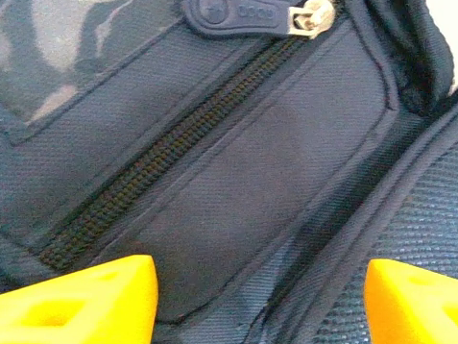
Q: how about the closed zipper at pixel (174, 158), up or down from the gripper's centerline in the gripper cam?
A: up
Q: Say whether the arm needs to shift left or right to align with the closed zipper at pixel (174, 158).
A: left
